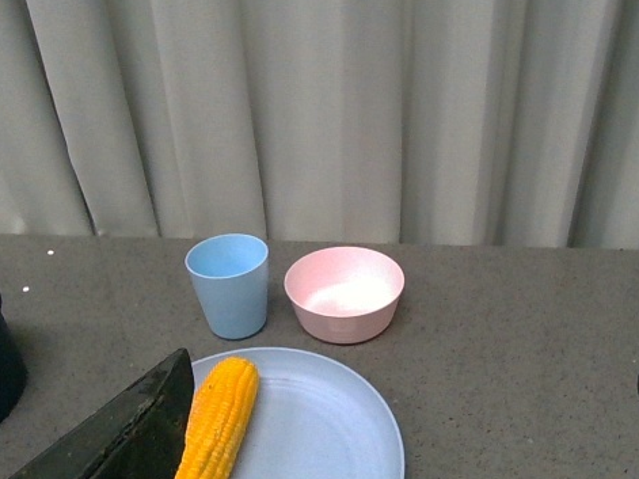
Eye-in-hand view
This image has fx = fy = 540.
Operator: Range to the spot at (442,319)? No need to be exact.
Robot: About 55 centimetres.
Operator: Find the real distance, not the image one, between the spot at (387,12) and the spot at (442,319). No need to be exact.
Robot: About 32 centimetres.
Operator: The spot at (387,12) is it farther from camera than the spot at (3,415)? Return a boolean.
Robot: True
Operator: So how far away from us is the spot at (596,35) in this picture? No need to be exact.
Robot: About 54 centimetres.
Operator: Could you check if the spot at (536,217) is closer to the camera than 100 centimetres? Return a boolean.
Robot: True
